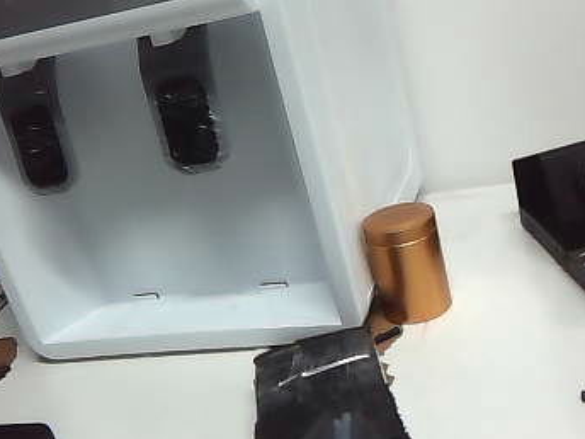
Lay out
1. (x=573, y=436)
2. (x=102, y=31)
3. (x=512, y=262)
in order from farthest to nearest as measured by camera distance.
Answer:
(x=512, y=262) > (x=102, y=31) > (x=573, y=436)

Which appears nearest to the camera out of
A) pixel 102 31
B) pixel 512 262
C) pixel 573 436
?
pixel 573 436

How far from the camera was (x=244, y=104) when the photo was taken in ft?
1.506

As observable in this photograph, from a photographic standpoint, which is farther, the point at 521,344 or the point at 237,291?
the point at 237,291

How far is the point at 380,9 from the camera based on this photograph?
0.576 meters

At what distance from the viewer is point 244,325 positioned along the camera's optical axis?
0.494 metres

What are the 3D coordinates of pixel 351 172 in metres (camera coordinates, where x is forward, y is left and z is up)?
(0.464, -0.035, 0.028)

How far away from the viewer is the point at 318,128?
418 mm

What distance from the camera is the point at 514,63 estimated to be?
0.609 m

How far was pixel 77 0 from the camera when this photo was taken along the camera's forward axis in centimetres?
40.5

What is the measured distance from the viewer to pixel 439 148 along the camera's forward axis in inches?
25.86

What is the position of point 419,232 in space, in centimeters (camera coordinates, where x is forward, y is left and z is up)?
(45.3, -7.5, -0.8)

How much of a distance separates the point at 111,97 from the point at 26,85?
0.165ft

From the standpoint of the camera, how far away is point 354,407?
37.7 cm

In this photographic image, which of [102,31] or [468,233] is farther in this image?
[468,233]

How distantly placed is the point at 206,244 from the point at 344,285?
11.7 cm

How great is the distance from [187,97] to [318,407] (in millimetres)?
178

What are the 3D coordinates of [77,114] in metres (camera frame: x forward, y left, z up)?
(0.504, 0.137, 0.067)

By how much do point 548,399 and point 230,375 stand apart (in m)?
0.192

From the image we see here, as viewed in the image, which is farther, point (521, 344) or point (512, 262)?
point (512, 262)

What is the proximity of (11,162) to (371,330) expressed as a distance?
0.258 m

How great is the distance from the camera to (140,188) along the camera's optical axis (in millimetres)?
521

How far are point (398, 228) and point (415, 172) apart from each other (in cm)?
19.2
